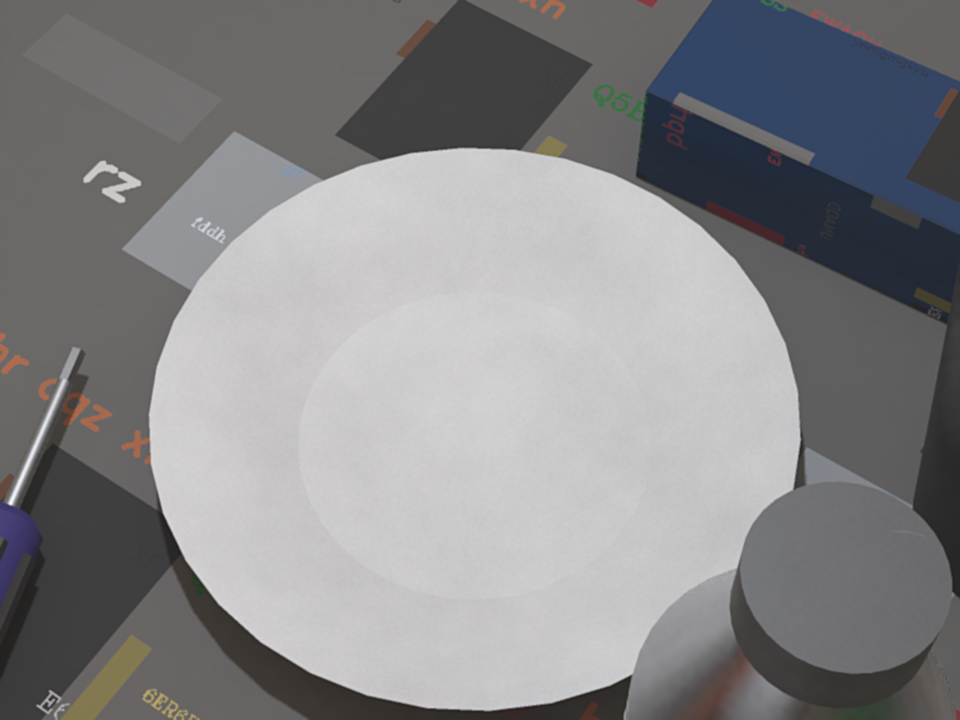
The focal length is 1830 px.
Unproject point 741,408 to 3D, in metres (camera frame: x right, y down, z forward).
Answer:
(0.065, 0.012, 0.457)

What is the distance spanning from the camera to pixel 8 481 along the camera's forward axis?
46.3cm

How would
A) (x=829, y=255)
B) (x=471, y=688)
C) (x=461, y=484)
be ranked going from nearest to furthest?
(x=471, y=688)
(x=461, y=484)
(x=829, y=255)

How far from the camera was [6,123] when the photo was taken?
525 millimetres

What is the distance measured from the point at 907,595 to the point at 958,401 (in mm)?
138

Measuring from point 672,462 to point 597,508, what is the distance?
0.074 feet

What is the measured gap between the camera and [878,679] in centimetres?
25.5

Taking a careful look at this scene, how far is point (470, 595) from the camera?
1.450 feet

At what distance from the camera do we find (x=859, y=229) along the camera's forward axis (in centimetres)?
47.8

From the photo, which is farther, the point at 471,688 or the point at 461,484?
the point at 461,484

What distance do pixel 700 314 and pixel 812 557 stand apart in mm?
214

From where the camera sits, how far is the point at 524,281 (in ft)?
1.60

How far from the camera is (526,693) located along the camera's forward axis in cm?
41.0

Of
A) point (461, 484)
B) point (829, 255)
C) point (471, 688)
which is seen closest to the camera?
point (471, 688)

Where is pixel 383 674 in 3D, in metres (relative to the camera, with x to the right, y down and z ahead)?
(-0.022, 0.071, 0.415)

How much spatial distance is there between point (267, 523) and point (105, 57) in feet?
0.56

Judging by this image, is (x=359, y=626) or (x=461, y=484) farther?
(x=461, y=484)

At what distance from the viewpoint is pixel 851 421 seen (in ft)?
1.55

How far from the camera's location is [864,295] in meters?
0.49

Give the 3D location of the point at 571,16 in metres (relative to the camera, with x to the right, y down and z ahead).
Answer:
(0.027, -0.103, 0.547)

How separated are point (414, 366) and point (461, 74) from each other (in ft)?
0.34

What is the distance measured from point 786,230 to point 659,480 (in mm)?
84

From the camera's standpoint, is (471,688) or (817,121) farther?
(817,121)
